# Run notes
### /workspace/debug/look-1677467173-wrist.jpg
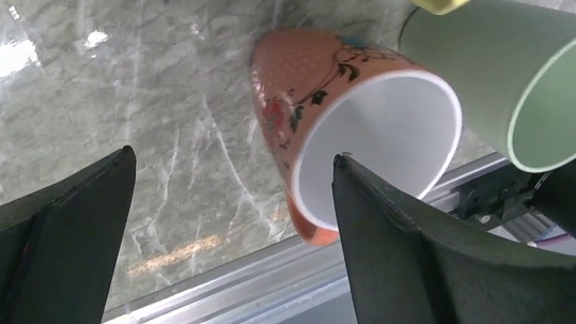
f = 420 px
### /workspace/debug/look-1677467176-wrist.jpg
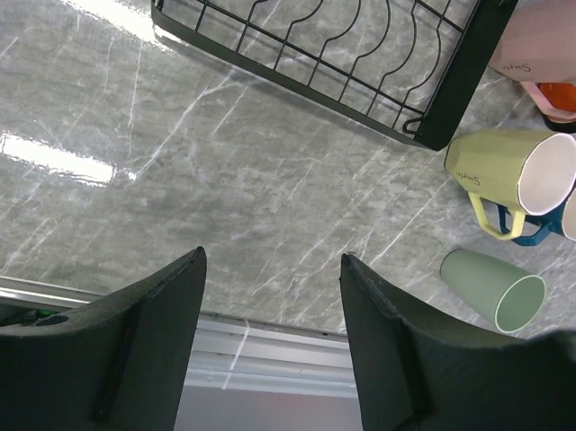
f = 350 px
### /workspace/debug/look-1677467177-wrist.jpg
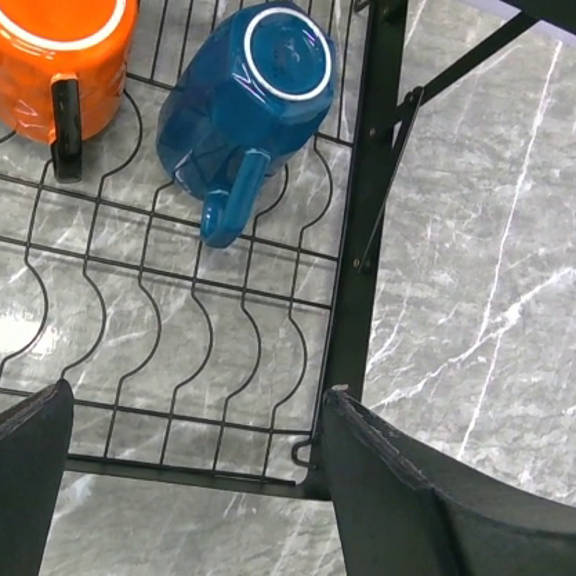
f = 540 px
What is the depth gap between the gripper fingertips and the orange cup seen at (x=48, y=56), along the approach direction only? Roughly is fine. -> ~182 millimetres
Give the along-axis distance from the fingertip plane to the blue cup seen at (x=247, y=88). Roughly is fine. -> ~172 millimetres
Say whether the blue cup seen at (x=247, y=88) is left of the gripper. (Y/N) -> N
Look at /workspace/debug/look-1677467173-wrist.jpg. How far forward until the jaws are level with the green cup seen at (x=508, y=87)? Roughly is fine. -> ~50 millimetres
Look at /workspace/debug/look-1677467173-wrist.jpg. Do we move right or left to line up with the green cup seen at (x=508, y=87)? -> right
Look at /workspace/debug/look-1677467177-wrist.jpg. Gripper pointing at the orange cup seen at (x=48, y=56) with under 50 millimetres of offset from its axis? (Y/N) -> N
